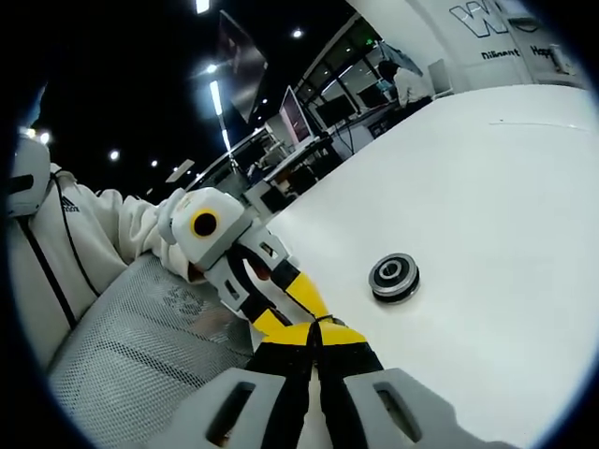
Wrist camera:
the surface at (212, 166) or the wheel near (393, 275) nearer camera: the wheel near (393, 275)
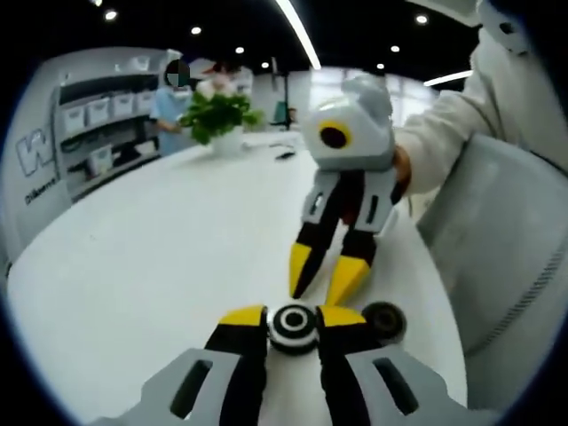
the potted plant near (217, 120) or the surface at (303, 75) nearer camera: the potted plant near (217, 120)
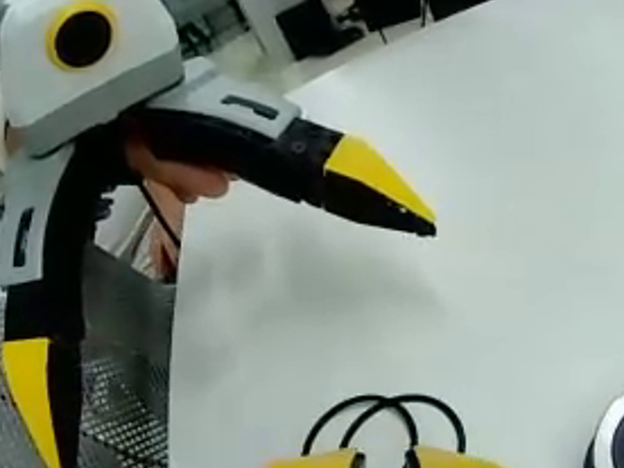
the surface at (7, 177) or the surface at (600, 448) nearer camera: the surface at (600, 448)
